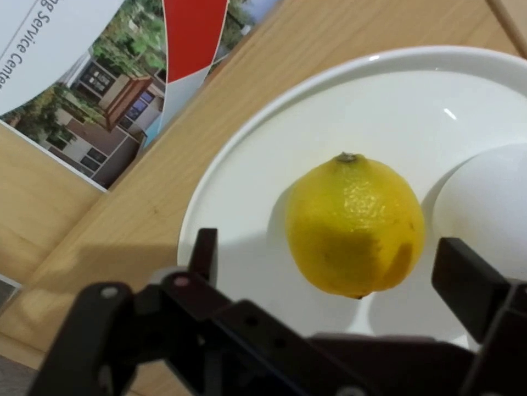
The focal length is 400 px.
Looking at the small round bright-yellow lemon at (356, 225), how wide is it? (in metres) 0.069 metres
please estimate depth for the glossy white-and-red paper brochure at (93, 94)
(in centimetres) 23.8 centimetres
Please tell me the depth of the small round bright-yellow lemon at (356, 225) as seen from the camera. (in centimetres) 18.5 centimetres
